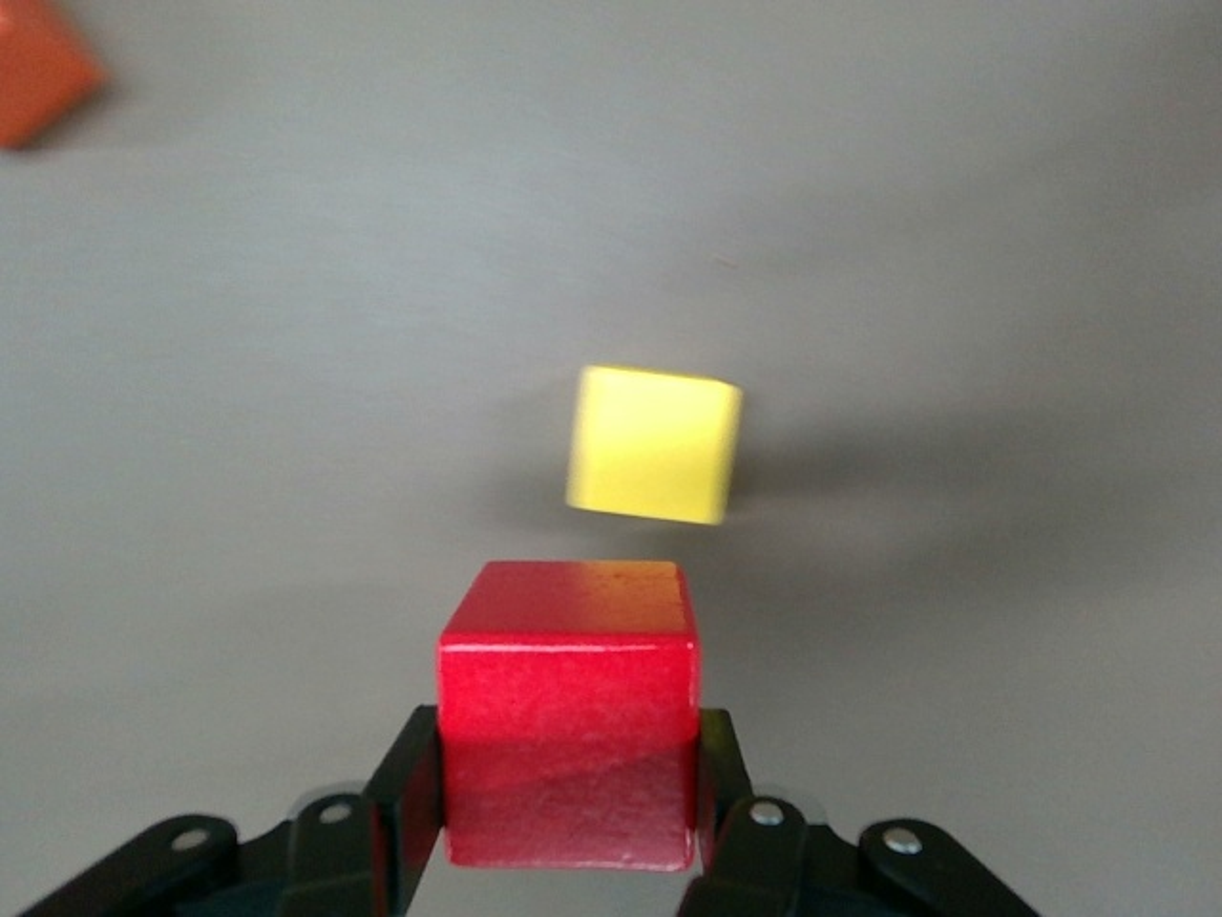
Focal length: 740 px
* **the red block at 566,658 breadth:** 5.0 cm
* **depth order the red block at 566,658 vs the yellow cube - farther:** The yellow cube
